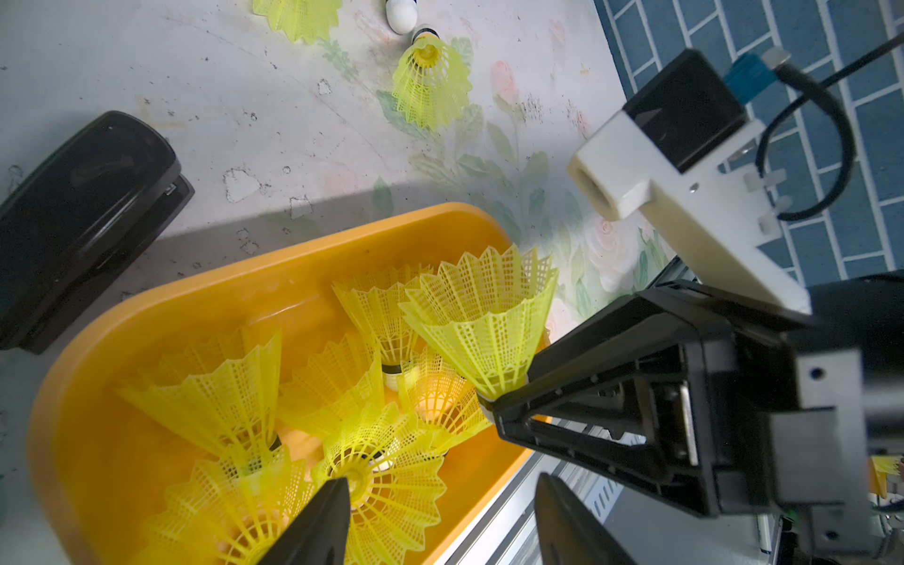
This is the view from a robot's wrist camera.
[request] need the TCP aimed at the black stapler @ (x=88, y=220), camera frame up or down?
[A] up [B] down
[reply] [A]
[request] Align with the black stapler @ (x=88, y=220): left or right?
[A] left [B] right
[reply] [A]
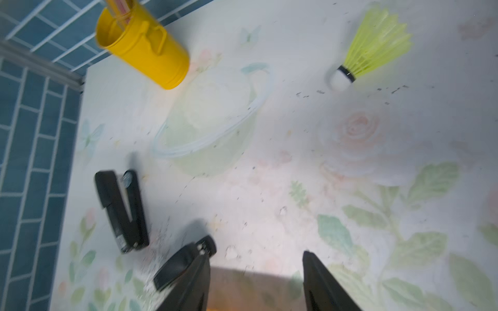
[request] Align with the black stapler @ (x=121, y=209): left or right?
[A] right [B] left
[reply] [B]
